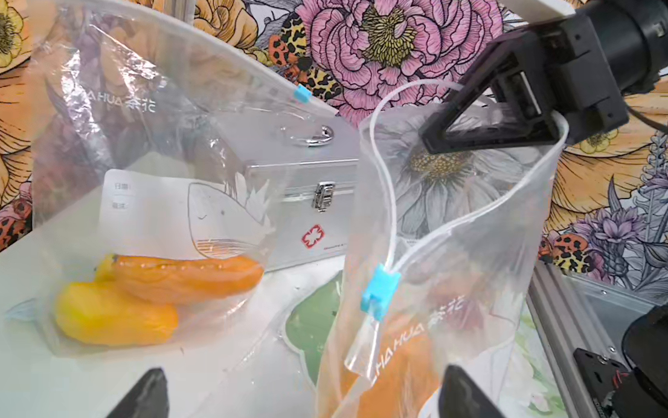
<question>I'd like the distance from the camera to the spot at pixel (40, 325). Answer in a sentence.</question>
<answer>It's about 42.4 cm away.</answer>
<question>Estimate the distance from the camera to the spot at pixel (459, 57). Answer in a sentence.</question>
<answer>The camera is 67.0 cm from the spot at pixel (459, 57).</answer>
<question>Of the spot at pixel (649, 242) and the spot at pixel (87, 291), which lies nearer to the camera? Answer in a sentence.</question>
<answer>The spot at pixel (87, 291) is closer.</answer>
